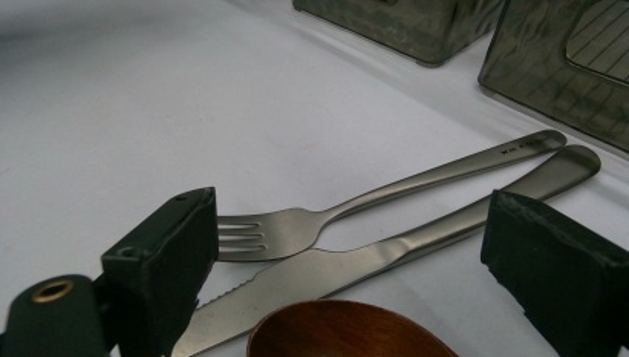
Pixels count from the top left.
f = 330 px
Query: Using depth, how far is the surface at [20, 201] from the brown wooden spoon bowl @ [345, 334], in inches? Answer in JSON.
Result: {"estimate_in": 6.9}
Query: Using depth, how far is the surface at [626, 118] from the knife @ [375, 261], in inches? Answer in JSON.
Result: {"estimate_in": 5.2}
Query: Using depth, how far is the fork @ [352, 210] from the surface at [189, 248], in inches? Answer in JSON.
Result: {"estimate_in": 3.3}
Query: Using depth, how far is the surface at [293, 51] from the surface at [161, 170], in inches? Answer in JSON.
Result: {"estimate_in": 5.1}
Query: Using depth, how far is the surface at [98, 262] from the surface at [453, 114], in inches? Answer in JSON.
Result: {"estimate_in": 7.4}
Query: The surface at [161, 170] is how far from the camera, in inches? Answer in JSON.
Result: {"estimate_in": 6.9}
